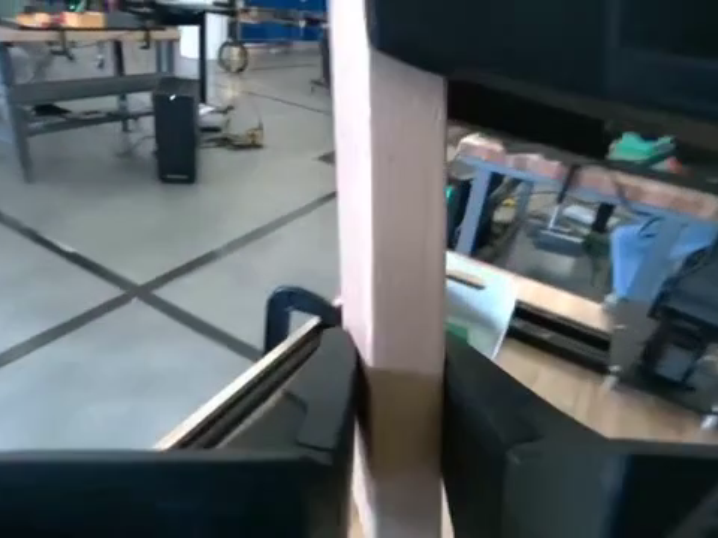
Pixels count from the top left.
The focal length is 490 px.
depth from camera for the tan block at (389, 224)
Tell me briefly.
Depth: 81 millimetres.

What is the depth value of pixel (380, 151)? Tell me briefly.
That's 78 millimetres.

how far is pixel (611, 422) from the tan block at (389, 224) in real life
Tell me briefly.
Approximately 551 millimetres.

